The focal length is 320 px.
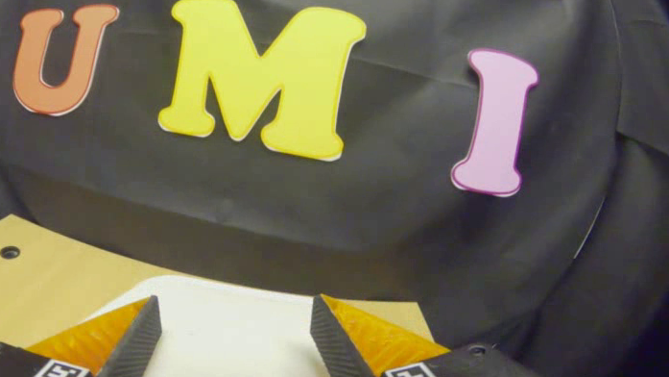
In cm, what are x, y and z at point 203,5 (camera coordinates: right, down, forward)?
(-21.3, -37.9, 42.4)

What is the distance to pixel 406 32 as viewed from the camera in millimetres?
476

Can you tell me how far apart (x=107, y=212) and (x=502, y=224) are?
88.1 cm

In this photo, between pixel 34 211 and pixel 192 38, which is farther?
pixel 34 211

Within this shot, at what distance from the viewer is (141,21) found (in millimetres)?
416

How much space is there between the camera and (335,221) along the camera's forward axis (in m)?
0.595

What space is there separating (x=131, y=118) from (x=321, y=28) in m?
0.411

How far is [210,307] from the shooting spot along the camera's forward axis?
0.230 m

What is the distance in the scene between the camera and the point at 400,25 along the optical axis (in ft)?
1.548

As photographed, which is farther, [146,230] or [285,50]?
[146,230]

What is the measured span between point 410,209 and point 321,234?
184mm

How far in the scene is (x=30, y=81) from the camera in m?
0.395

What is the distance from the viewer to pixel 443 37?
0.480 m

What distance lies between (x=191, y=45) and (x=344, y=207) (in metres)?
0.446

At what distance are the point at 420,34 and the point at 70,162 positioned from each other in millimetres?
784

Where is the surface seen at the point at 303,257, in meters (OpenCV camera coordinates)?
(-0.058, 0.162, 0.622)

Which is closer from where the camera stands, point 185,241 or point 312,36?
point 312,36

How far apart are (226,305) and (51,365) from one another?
7.91 inches

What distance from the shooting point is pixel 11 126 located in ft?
1.366

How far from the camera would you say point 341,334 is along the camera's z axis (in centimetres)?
12.2

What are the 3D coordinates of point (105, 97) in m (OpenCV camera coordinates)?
(-0.444, -0.206, 0.455)
